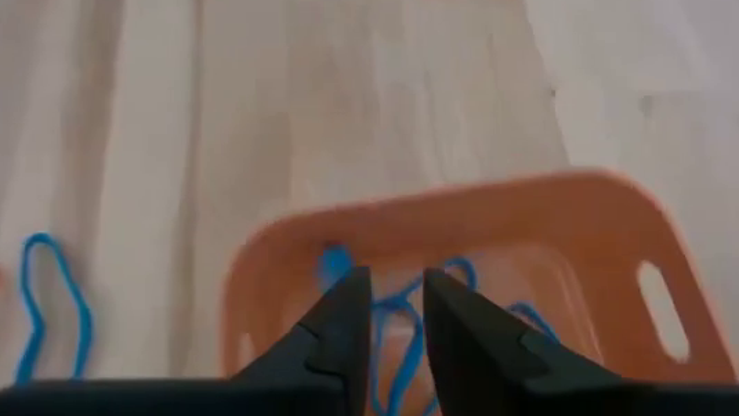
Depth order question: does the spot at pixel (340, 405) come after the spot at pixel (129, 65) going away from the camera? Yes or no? No.
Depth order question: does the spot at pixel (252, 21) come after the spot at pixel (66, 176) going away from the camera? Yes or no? Yes.
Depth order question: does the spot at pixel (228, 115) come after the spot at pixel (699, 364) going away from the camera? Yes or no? Yes.
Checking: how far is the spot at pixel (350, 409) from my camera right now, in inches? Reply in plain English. Along the camera's viewing axis, the spot at pixel (350, 409) is 2.4 inches out.
